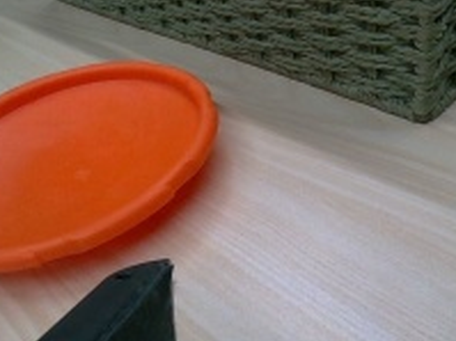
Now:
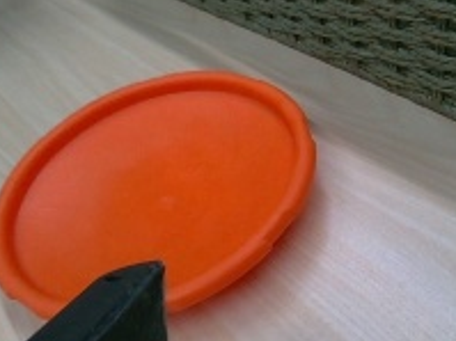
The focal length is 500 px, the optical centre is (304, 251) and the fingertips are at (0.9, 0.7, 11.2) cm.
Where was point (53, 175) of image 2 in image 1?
out of view
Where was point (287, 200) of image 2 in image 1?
[189, 153]
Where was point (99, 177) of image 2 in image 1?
[14, 156]
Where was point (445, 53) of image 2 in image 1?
[329, 34]
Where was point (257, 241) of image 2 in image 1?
[160, 187]
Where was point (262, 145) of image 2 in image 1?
[171, 121]
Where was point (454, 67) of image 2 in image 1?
[338, 46]
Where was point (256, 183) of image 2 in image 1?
[164, 150]
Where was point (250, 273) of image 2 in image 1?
[154, 220]
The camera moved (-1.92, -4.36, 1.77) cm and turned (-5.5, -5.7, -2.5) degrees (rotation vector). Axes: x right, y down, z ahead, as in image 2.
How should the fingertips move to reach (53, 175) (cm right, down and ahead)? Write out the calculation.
Same point in image 1: out of view, so can't triangulate
Depth by eye ≈ 24.5 cm
Right of the camera = (x − centre x) × depth ÷ focal length = (53 − 304) × 24.5 ÷ 500 = -12.3 cm
Down from the camera = (y − centre y) × depth ÷ focal length = (175 − 251) × 24.5 ÷ 500 = -3.7 cm
Offset = (right, down, depth) − fingertips = (-12.3, -3.7, 24.5) − (0.9, 0.7, 11.2) = (-13.2, -4.4, 13.3) cm
Between the fingers? no
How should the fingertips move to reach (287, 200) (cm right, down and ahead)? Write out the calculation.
Same point in image 1: (189, 153)
Lens distortion: small
Corrected for the turn = (189, 153) rotated by (5.5, 5.7, 2.5) degrees = (244, 100)
Shift in y = 100 − 200 = -100 px
Pixels from centre = 100 − 251 = -151 px
Depth = (focal length × move down − pixels from centre × move ahead) ÷ shift = (500 × (-4.36) − (-151) × 1.77) ÷ (-100) = (-2180 − (-267.27)) ÷ (-100) = -1912.73 ÷ (-100) = 19.1 cm
Right of the camera = (x − centre x) × depth ÷ focal length = (287 − 304) × 19.1 ÷ 500 = -0.6 cm
Down from the camera = (y − centre y) × depth ÷ focal length = (200 − 251) × 19.1 ÷ 500 = -1.9 cm
Offset = (right, down, depth) − fingertips = (-0.6, -1.9, 19.1) − (0.9, 0.7, 11.2) = (-1.5, -2.6, 7.9) cm
Between the fingers? no
